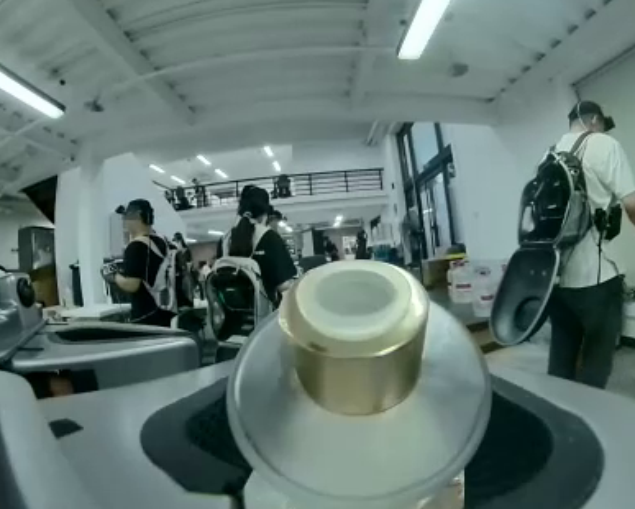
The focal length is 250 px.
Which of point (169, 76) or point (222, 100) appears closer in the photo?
point (169, 76)

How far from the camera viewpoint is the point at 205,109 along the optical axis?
2.427m

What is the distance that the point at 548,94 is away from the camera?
153.7 cm

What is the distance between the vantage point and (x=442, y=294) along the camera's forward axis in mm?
3370

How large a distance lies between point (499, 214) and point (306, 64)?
2.977m

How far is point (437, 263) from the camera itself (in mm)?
4058

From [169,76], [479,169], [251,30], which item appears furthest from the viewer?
[479,169]

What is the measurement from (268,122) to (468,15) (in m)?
2.194

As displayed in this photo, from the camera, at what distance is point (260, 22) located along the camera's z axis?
4.524ft

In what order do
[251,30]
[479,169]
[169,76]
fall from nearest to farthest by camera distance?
1. [251,30]
2. [169,76]
3. [479,169]

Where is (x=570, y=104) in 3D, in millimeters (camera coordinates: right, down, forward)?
(2362, -1439, 1360)

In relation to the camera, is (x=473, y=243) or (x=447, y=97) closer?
(x=447, y=97)

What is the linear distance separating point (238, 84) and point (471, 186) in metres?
3.450

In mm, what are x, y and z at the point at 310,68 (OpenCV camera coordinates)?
(-117, -1704, 1947)

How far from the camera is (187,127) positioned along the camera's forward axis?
250.5 centimetres

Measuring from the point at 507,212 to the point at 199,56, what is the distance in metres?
3.761

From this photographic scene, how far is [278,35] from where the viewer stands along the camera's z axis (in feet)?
5.004

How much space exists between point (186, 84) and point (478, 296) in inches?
148.05

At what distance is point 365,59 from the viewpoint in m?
1.687

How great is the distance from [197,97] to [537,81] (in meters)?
3.551

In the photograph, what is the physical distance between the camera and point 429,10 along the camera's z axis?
96.3cm

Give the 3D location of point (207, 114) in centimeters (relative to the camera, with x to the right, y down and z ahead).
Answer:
(-125.9, -150.9, 244.6)

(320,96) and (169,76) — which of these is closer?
(169,76)
